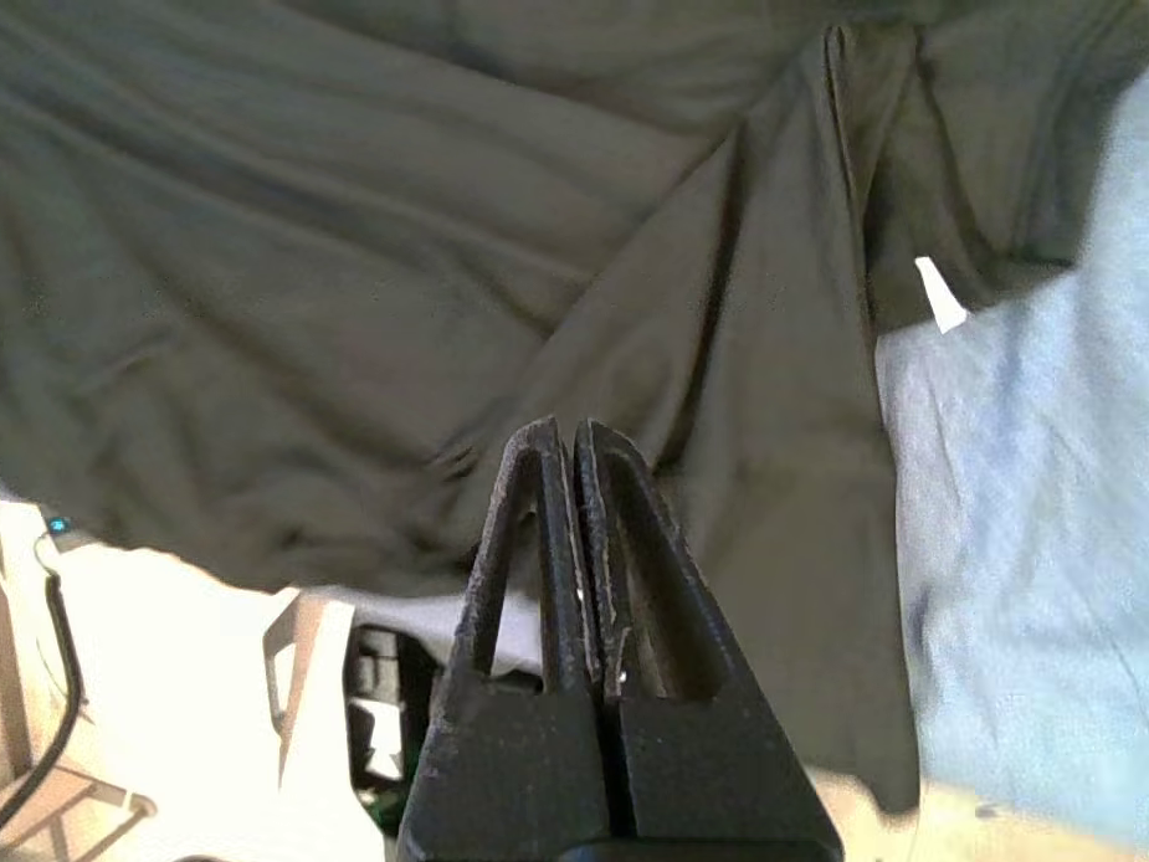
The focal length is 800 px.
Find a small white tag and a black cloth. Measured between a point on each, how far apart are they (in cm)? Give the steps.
Small white tag: at (948, 308), depth ~ 28.3 cm
Black cloth: at (329, 234), depth ~ 38.0 cm
Difference in the image plane ~ 24.8 cm
Depth difference = 38.0 - 28.3 = 9.7 cm
Total distance = sqrt(difference in the image plane**2 + depth difference**2) = sqrt(24.8**2 + 9.7**2) = 26.6 cm
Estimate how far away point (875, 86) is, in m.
0.271
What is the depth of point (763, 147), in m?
0.295
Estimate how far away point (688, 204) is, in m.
0.310
